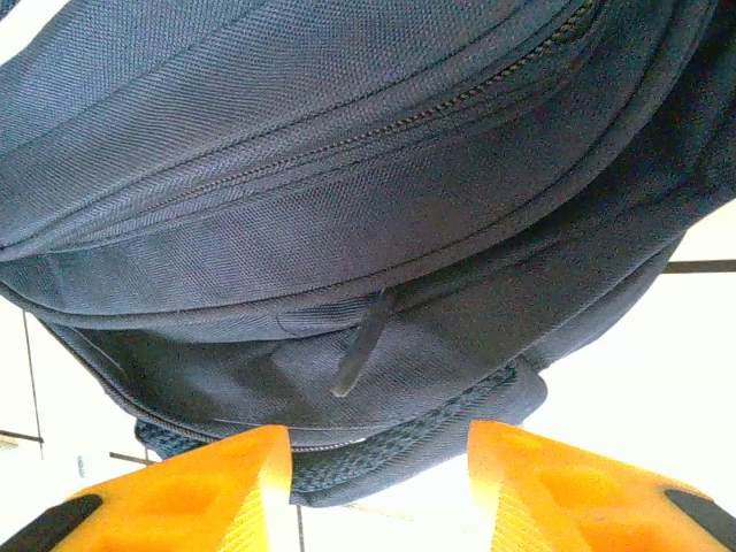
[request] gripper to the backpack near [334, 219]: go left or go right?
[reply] left
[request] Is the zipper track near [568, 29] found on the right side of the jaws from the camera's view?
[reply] yep
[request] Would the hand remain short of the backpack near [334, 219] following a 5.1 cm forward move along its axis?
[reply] nope
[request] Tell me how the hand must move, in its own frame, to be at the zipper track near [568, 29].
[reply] right 3.4 cm, up 7.7 cm and forward 2.4 cm
